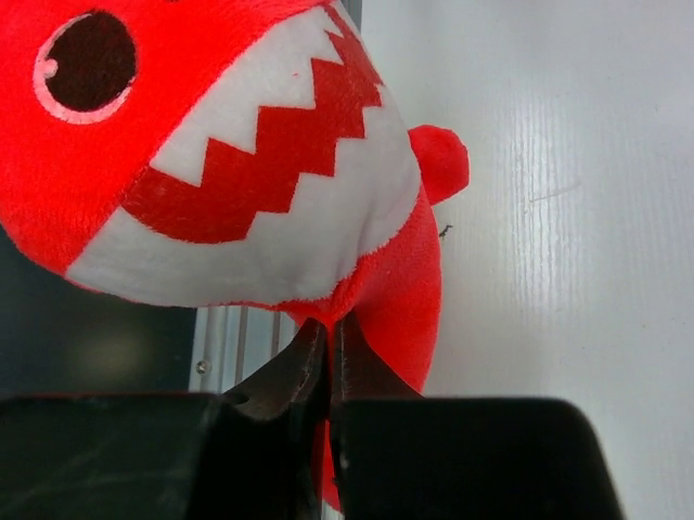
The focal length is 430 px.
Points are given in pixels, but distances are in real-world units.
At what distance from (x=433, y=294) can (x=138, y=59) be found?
0.419 feet

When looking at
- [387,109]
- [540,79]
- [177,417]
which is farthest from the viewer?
[540,79]

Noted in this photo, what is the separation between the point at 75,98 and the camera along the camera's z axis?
89 mm

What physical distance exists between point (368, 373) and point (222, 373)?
27.7 centimetres

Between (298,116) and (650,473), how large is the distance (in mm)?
283

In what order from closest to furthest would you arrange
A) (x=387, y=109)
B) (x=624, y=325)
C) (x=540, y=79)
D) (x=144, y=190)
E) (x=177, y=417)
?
(x=177, y=417), (x=144, y=190), (x=387, y=109), (x=624, y=325), (x=540, y=79)

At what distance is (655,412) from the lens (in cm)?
25.0

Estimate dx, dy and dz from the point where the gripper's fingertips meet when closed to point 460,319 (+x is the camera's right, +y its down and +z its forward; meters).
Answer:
(0.081, 0.019, 0.145)

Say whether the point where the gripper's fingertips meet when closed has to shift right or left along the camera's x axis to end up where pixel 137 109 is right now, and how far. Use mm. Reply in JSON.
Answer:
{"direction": "left", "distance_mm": 39}

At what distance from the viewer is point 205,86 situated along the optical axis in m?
0.09

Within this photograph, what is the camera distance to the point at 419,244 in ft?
0.48

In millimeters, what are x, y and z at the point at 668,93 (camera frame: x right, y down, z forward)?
(216, -115, 286)

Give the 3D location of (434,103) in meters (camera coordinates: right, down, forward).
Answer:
(0.067, -0.126, 0.335)

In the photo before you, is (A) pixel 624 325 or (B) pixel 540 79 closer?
(A) pixel 624 325

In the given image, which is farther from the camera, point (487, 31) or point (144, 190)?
point (487, 31)

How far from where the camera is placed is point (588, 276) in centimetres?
27.6

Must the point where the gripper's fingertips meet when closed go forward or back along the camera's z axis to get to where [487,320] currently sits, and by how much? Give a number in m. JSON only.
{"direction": "forward", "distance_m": 0.140}

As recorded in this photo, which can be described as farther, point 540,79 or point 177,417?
point 540,79

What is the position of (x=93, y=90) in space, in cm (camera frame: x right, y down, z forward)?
(-5.3, -3.6, 8.8)

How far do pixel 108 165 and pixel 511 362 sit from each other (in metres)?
0.26

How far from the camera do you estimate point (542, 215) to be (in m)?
0.29

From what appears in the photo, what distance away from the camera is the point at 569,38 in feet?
1.03

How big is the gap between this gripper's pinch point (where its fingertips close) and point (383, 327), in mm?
19

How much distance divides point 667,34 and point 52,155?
0.38 meters

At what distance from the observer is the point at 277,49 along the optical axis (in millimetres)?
92

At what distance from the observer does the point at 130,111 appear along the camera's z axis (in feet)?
0.29
